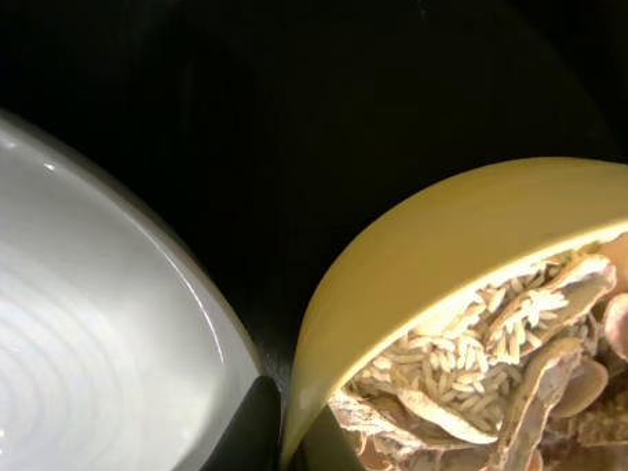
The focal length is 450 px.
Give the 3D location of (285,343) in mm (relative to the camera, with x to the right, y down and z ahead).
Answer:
(-8, 29, 119)

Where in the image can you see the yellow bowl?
(467, 226)

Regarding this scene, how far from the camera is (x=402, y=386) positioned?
100 millimetres

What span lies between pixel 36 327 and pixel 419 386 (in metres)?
0.089

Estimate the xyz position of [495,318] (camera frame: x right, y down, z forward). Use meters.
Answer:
(0.038, 0.018, 0.098)

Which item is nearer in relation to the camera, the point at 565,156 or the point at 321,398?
the point at 321,398

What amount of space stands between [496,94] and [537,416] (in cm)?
7.0

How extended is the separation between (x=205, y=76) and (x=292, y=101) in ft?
0.057

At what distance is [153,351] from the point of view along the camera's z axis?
0.108m

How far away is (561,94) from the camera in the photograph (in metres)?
0.094

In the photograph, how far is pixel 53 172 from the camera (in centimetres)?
8.4

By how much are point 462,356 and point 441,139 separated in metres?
0.047

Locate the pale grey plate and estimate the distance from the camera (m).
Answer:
[10,294], 0.095 m

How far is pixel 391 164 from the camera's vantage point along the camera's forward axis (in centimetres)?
9.7

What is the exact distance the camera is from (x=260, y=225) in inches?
4.00

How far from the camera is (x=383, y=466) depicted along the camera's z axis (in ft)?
0.346

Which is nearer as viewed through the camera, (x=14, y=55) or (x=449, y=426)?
(x=14, y=55)

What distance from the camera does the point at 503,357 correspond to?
0.100 m
